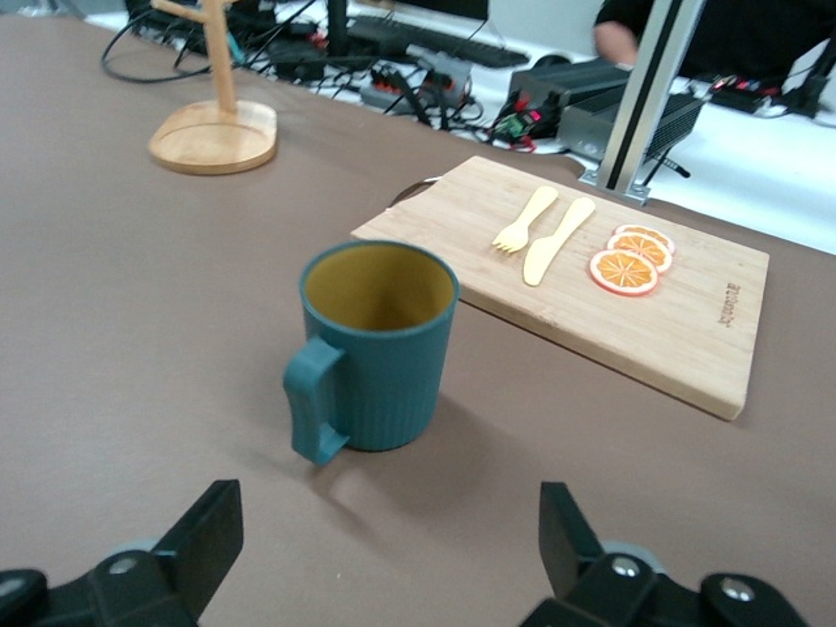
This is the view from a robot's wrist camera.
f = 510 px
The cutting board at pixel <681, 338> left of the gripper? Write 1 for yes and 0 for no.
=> 0
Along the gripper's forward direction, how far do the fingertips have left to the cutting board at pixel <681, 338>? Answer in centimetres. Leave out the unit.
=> 21.7
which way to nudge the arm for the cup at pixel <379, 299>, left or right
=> left
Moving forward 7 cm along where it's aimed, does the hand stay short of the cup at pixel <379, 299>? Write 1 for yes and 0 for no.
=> 1
